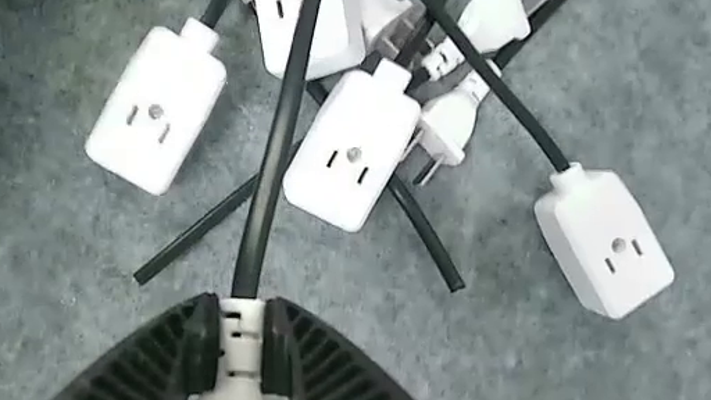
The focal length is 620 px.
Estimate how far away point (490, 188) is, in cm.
24.4
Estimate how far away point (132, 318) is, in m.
0.236
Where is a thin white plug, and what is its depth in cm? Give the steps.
Pixel: (343, 165)
Endpoints: (316, 215), (397, 65)
Span in pixels = sqrt((397 - 316)**2 + (215 - 65)**2) = 170 px
Real span ~ 5.8 cm
Depth = focal length * real span / span in pixels = 620 * 5.8 / 170 = 21.2 cm
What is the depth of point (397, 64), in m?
0.224
